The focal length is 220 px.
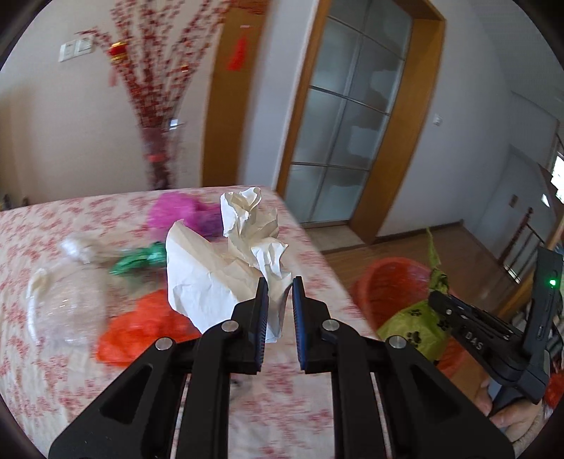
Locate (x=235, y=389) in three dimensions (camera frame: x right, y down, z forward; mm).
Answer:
(-47, 163, 175)

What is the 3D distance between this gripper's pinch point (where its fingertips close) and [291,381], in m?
0.145

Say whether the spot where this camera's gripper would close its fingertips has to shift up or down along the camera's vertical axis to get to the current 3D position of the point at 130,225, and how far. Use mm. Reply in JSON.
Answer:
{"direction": "up", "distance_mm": 42}

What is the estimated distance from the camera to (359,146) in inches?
58.57

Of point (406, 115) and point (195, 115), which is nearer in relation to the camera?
point (195, 115)

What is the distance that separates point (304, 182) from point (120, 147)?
1181 mm

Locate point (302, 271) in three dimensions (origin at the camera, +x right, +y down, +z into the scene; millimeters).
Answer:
(34, 66, 341)

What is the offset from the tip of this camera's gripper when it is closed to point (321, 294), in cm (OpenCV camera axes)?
(5.9, 6.1, 17.7)

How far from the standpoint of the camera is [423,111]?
110.1 cm

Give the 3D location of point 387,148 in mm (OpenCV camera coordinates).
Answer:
(821, -629, 1465)

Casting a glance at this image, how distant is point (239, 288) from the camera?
109mm

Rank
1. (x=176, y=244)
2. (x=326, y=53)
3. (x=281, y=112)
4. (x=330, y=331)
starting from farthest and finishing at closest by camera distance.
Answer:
(x=326, y=53) > (x=281, y=112) > (x=176, y=244) > (x=330, y=331)

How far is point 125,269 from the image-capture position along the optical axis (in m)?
0.219

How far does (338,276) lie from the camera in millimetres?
1429

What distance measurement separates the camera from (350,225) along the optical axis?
6.443ft

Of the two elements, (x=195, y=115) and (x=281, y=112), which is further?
(x=281, y=112)

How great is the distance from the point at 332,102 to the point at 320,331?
1432 mm

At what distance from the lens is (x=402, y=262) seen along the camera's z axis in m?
0.423

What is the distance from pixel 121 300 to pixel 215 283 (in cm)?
21.5

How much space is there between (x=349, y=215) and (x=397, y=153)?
0.740 m

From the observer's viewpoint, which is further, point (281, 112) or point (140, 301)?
point (281, 112)

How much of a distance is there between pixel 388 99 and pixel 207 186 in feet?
4.763

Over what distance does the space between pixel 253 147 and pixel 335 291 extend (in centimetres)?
76.5

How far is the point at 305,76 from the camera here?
75.3 centimetres

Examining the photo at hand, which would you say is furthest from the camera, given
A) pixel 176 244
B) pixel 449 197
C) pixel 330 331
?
pixel 449 197

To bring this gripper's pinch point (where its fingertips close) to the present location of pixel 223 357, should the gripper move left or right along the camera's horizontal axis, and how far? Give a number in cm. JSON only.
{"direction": "left", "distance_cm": 1.8}

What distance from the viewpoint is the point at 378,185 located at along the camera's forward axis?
1604 millimetres
